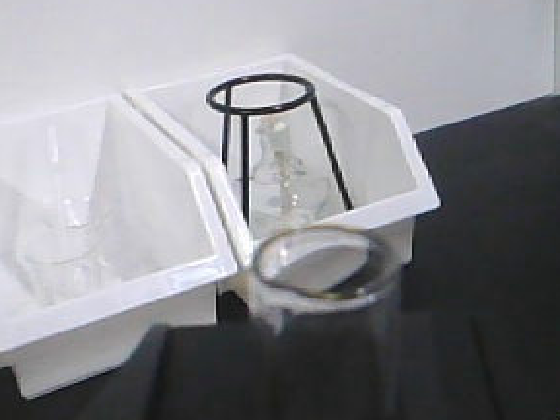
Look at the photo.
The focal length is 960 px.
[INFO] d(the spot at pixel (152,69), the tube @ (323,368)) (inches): 29
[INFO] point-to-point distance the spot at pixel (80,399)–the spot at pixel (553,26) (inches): 25
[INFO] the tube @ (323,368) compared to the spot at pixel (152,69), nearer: tube @ (323,368)
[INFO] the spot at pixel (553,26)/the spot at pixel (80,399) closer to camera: spot at pixel (80,399)
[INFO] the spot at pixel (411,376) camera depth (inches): 4
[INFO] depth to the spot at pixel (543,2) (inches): 39
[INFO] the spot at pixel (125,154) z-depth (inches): 30
